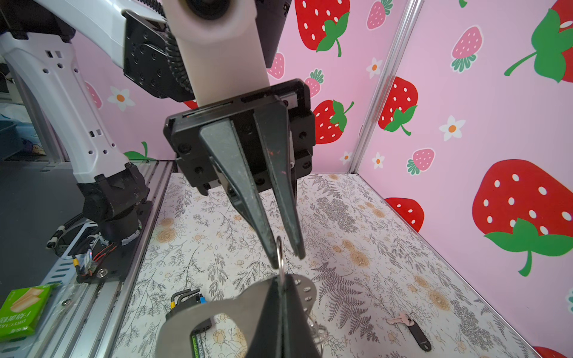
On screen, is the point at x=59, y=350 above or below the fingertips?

below

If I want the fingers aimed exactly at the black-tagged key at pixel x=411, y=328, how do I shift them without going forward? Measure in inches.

9.4 inches right, 12.6 inches down

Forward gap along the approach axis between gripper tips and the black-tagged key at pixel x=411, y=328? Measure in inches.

5.8 inches

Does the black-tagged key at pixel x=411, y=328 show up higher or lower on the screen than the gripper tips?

lower

